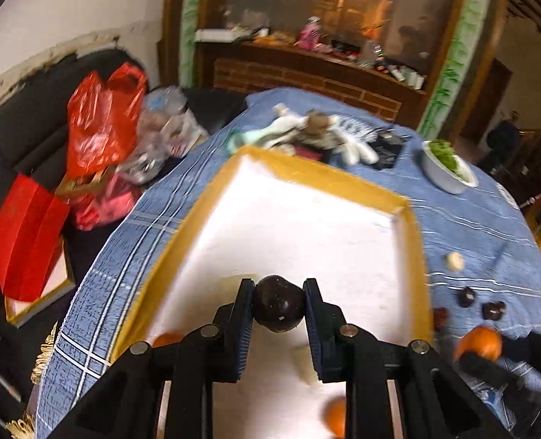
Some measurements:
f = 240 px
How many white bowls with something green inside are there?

Just one.

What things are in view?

A black gripper, a dark round item, a yellow-rimmed tray, a blue patterned cloth, a white bowl with something green, and plastic bags.

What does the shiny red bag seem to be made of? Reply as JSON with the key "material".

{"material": "plastic"}

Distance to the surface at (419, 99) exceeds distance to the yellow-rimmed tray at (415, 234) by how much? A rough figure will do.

around 65 cm

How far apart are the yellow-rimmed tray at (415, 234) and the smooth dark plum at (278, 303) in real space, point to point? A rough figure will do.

around 21 cm

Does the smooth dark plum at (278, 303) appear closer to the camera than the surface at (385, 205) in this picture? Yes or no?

yes

